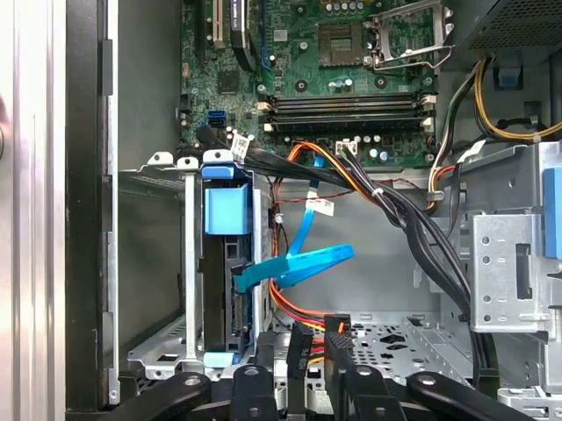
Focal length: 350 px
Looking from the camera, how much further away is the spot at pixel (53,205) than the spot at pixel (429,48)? About 7.8 centimetres.
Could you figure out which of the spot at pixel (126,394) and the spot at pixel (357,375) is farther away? Farther: the spot at pixel (126,394)
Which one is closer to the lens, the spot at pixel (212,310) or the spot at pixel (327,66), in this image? The spot at pixel (212,310) is closer.
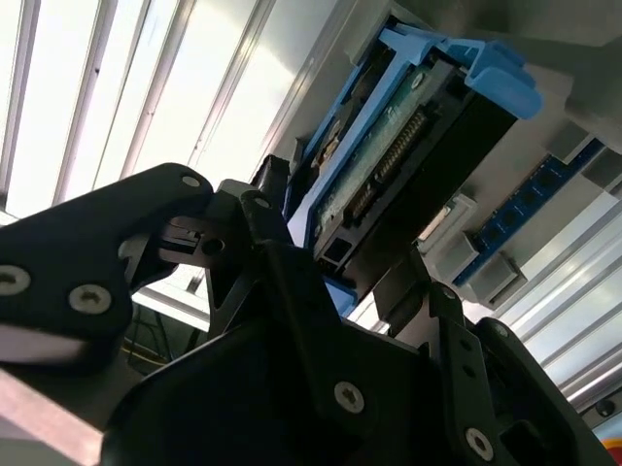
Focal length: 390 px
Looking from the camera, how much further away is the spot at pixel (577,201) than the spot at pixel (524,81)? About 18.3 centimetres.
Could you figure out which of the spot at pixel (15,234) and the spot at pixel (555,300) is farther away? Farther: the spot at pixel (555,300)
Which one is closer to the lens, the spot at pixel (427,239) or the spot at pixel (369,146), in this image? The spot at pixel (369,146) is closer.
